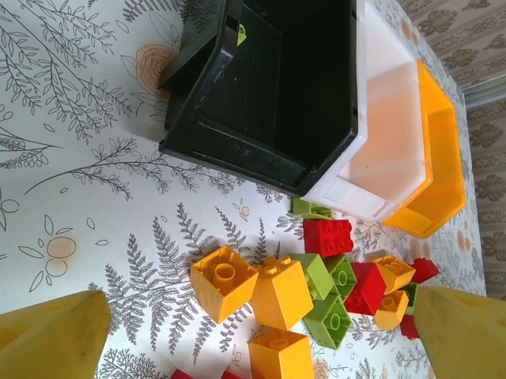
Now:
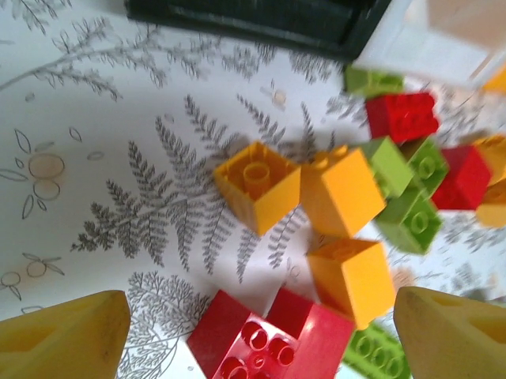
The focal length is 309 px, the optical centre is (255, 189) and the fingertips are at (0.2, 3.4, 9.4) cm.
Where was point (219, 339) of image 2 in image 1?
out of view
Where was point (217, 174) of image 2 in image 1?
[194, 269]
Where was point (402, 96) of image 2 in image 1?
[329, 222]
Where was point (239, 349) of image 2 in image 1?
out of view
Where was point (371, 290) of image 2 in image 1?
[298, 377]
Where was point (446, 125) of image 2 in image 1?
[357, 244]
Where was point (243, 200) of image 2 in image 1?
[208, 292]
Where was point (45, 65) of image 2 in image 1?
[82, 167]
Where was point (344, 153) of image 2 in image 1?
[288, 263]
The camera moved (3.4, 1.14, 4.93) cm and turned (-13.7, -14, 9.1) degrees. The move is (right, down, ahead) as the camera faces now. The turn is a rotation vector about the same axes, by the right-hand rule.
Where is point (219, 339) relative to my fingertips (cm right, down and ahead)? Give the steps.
Same point in image 1: out of view, so can't triangulate
Depth by eye ~ 13.5 cm
Right of the camera = (x - centre x) * depth / focal length = (219 - 255) * 13.5 / 309 = -1.6 cm
Down from the camera = (y - centre y) * depth / focal length = (339 - 189) * 13.5 / 309 = 6.6 cm
Offset = (right, down, depth) - fingertips = (-1.6, 6.6, 13.5) - (0.2, 3.4, 9.4) = (-1.8, 3.2, 4.1) cm
If I closed now, would that point be between the fingertips? no
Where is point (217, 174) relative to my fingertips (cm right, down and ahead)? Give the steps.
Same point in image 1: (194, 269)
Lens distortion: small
With the camera's turn undone = (194, 269) rotated by (13.7, 14, -9.1) degrees = (278, 195)
Disparity in x = 278 - 217 = 61 px
Pixels from centre = 278 - 255 = 23 px
Depth = (focal length * move right - pixels from centre * move ahead) / disparity = (309 * 3.4 - 23 * 4.93) / 61 = (1050.6 - 113.39) / 61 = 937.21 / 61 = 15.4 cm
Right of the camera = (x - centre x) * depth / focal length = (217 - 255) * 15.4 / 309 = -1.9 cm
Down from the camera = (y - centre y) * depth / focal length = (174 - 189) * 15.4 / 309 = -0.7 cm
Offset = (right, down, depth) - fingertips = (-1.9, -0.7, 15.4) - (0.2, 3.4, 9.4) = (-2.1, -4.1, 6.0) cm
If I closed now, would that point be between the fingertips? no
